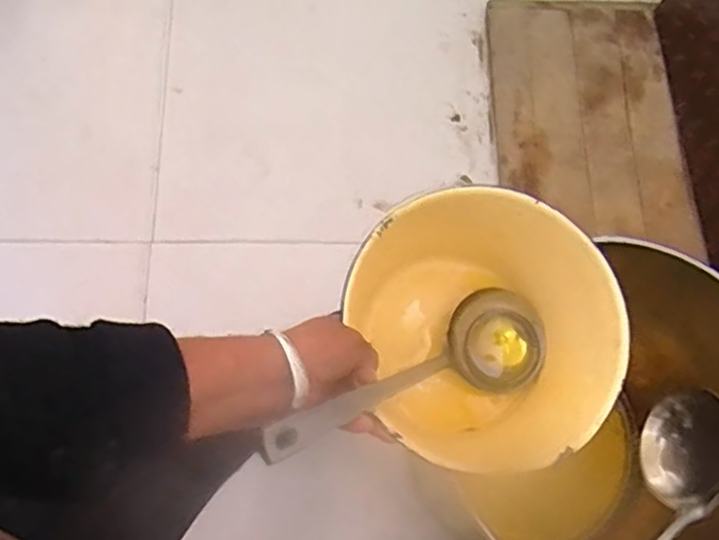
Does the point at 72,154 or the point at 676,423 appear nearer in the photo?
the point at 676,423

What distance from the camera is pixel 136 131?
1062 mm

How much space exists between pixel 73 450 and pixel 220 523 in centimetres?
62.3

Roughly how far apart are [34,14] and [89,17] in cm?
10.5

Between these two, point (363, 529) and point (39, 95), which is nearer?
point (363, 529)

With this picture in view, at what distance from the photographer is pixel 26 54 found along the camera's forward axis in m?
1.14

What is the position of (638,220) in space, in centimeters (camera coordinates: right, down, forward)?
(44.5, -7.7, 103.2)

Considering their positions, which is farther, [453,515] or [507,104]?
[507,104]

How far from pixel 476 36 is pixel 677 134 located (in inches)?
15.01

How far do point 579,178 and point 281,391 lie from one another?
0.80m

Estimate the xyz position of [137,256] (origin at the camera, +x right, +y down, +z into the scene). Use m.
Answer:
(-0.350, -0.020, 1.012)

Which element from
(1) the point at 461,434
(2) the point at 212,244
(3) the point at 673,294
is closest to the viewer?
(1) the point at 461,434

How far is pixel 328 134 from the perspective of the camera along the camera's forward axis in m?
1.08

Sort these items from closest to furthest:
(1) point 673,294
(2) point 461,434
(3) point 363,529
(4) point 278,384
(4) point 278,384 < (2) point 461,434 < (1) point 673,294 < (3) point 363,529

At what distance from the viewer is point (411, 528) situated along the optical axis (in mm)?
916

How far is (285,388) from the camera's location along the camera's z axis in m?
0.39

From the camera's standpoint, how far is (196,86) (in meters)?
1.10

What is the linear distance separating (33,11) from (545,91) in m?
0.91

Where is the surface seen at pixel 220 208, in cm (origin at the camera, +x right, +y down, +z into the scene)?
(-22.4, -9.8, 104.7)

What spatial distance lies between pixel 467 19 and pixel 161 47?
54.0 cm

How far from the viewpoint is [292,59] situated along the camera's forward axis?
1123 millimetres

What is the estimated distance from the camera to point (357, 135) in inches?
42.92

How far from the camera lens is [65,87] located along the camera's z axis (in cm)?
108.5
